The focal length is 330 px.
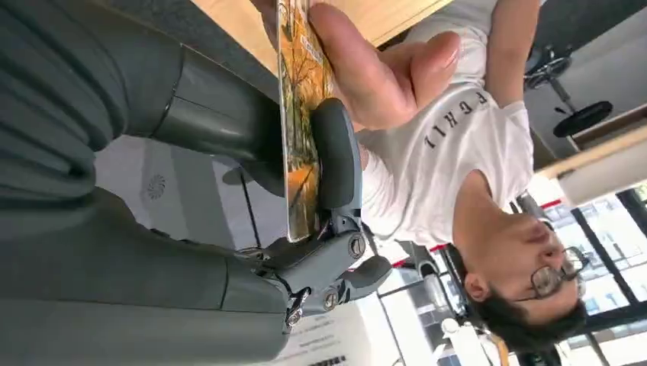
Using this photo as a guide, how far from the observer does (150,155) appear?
49.07 inches

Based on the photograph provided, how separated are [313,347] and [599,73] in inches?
199.58

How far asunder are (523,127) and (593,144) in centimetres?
169.9

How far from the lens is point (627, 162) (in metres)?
2.032

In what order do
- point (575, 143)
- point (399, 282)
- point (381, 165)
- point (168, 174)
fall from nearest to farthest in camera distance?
point (381, 165) < point (168, 174) < point (575, 143) < point (399, 282)

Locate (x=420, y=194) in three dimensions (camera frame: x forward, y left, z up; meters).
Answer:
(0.670, -0.197, -0.017)

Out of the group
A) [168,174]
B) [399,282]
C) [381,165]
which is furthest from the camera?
[399,282]

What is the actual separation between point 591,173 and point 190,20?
8.130 ft

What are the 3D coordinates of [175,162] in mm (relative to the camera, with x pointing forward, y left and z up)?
(1189, 534, 83)

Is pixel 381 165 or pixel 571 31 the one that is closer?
pixel 381 165

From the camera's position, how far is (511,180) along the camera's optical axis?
0.724 meters

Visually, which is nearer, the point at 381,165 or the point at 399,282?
the point at 381,165

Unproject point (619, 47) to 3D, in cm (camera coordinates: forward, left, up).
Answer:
(222.4, -201.0, 93.8)

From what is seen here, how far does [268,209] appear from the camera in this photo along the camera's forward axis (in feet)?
11.498

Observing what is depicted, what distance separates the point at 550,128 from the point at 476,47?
1922 millimetres

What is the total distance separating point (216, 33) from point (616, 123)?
2.216 meters

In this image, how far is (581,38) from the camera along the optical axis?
2.101 metres

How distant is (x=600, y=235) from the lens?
11.889 ft

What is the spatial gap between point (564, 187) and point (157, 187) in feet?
8.045

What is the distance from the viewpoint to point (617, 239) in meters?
3.543

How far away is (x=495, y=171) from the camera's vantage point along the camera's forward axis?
711mm

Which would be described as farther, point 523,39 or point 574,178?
point 574,178

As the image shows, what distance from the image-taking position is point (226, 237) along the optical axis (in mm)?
1220
